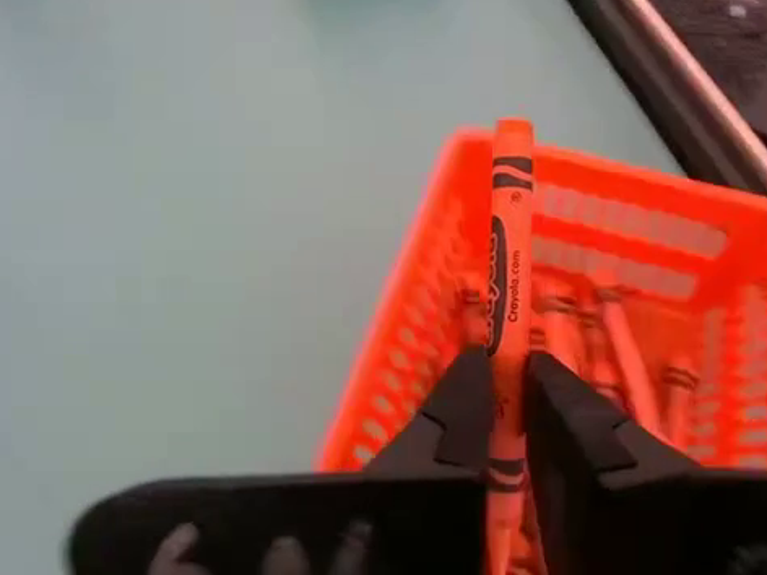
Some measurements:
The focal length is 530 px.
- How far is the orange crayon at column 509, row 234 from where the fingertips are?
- 0.030 meters
